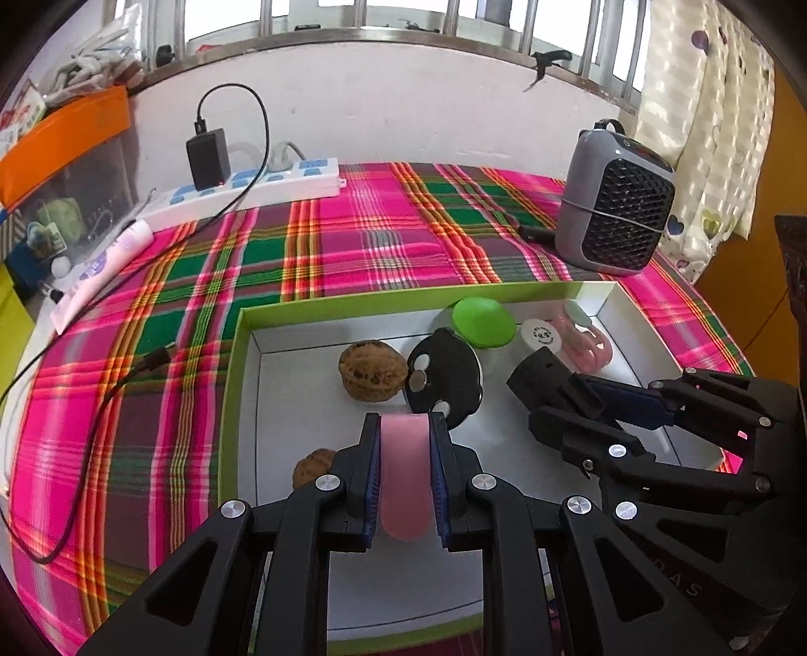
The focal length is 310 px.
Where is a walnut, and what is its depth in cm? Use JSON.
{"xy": [372, 370], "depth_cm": 13.4}
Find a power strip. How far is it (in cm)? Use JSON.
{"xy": [257, 192], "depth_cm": 27.5}
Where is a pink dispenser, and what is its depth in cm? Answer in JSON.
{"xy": [588, 341], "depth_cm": 16.1}
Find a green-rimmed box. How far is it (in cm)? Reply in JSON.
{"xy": [237, 364], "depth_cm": 12.4}
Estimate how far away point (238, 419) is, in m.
0.115
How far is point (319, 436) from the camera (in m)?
0.135
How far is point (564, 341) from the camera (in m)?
0.178
